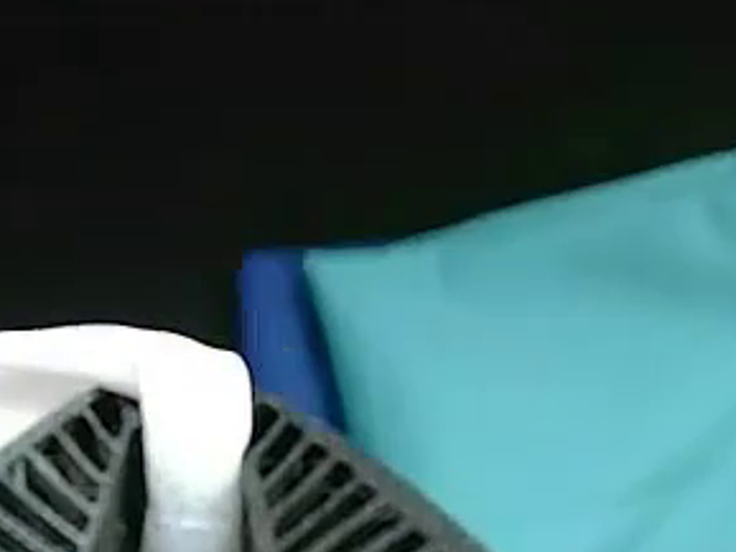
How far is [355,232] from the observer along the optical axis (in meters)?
0.443

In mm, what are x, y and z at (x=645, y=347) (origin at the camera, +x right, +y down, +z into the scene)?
(91, 23, 399)

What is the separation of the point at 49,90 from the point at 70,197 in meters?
0.054

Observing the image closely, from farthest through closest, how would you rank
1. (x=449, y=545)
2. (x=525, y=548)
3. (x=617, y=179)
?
(x=617, y=179) > (x=525, y=548) > (x=449, y=545)

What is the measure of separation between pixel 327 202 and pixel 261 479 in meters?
0.333

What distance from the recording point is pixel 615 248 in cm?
41.5

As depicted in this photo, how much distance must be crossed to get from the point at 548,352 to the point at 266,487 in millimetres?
286

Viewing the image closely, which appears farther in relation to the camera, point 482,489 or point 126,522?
point 482,489

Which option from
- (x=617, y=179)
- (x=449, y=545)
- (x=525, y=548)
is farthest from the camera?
(x=617, y=179)

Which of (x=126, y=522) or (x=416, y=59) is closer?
(x=126, y=522)

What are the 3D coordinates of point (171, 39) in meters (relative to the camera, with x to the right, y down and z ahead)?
(-0.083, -0.101, 0.481)

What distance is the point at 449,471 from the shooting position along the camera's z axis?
1.187 ft

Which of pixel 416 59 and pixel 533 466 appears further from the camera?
pixel 416 59

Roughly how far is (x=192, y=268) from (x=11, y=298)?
0.068 meters

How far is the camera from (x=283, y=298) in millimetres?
409

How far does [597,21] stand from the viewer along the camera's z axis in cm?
50.1

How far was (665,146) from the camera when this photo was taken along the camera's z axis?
18.64 inches

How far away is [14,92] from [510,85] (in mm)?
205

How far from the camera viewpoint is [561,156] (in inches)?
18.41

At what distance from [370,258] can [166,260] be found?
0.080 m

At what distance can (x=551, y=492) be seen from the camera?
1.210ft

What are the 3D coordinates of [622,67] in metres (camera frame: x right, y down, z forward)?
(0.104, -0.087, 0.491)

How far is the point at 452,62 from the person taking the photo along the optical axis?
486 mm
